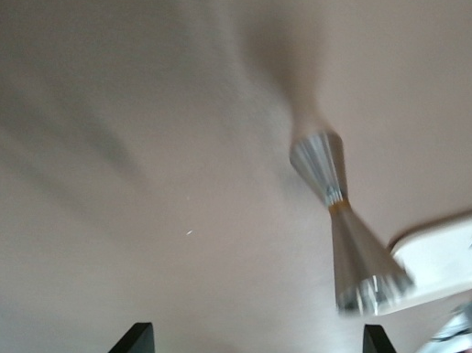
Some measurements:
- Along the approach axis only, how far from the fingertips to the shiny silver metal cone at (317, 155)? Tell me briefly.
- Roughly 9.8 cm.
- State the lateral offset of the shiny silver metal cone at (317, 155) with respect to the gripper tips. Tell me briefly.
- 3.6 cm right.
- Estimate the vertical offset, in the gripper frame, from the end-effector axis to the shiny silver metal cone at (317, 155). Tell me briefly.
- Shift 9.4 cm up to line up.
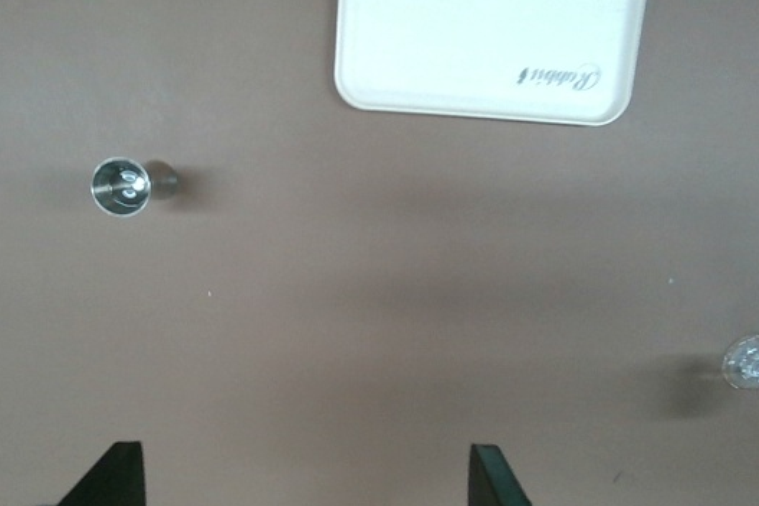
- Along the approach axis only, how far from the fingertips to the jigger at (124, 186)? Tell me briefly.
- Roughly 30.5 cm.
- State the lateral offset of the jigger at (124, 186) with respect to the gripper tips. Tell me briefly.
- 16.9 cm left.
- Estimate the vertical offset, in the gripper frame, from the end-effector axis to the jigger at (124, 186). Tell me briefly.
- Shift 10.3 cm up to line up.
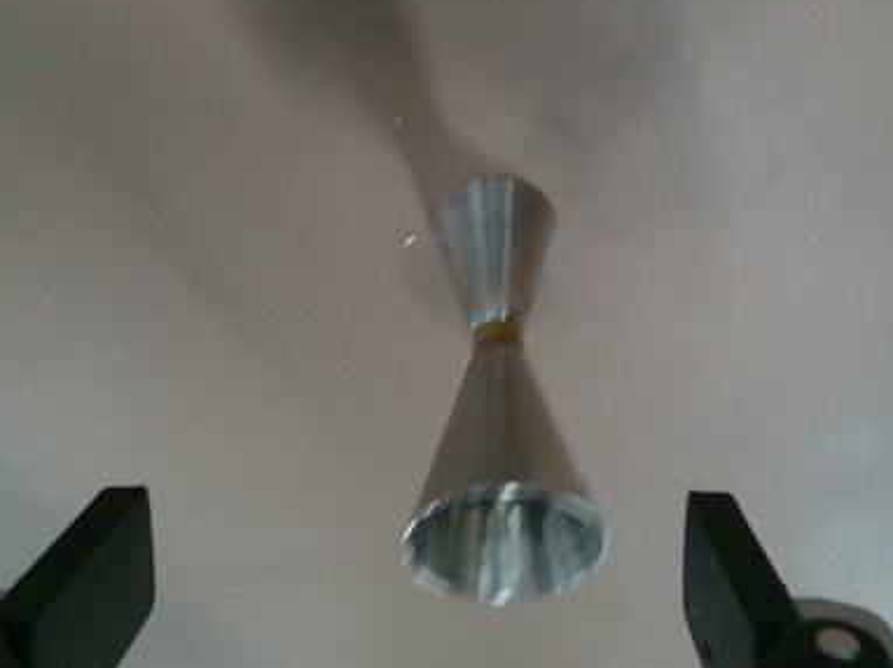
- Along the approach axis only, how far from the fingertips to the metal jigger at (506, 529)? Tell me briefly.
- Roughly 5.6 cm.
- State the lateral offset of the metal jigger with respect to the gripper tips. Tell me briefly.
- 1.8 cm right.
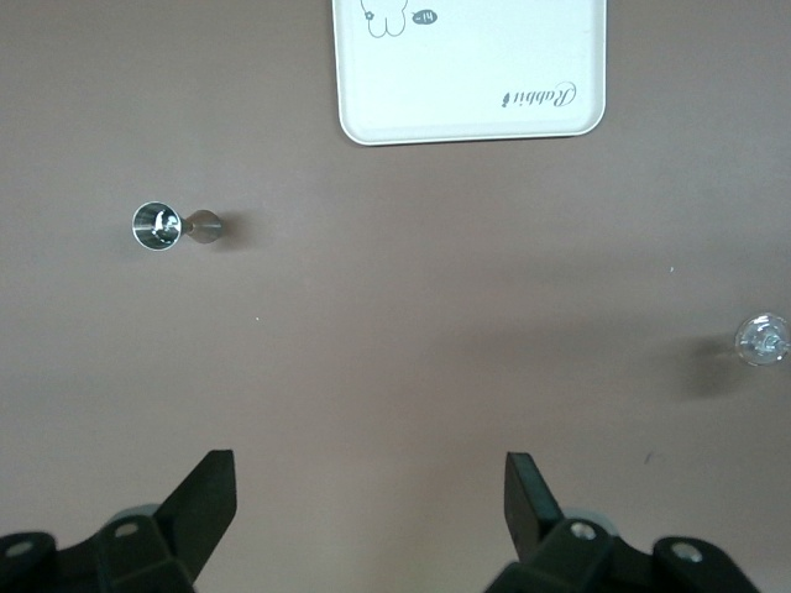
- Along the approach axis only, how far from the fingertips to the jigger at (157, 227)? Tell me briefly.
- Roughly 31.8 cm.
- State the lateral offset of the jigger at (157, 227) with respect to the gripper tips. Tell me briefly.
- 23.0 cm left.
